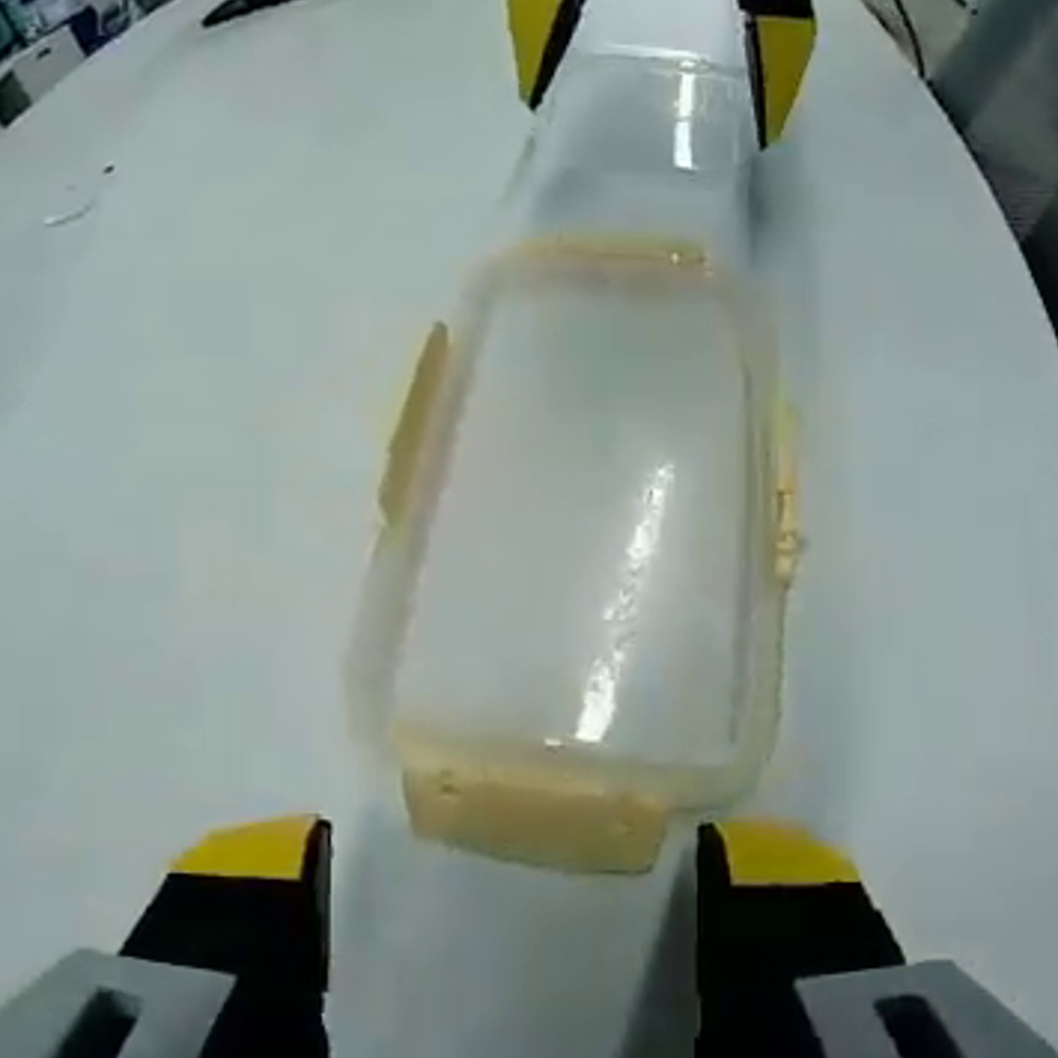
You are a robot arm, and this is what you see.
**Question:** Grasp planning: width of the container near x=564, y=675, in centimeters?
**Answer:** 11.6

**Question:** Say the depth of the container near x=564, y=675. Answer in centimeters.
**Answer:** 15.7

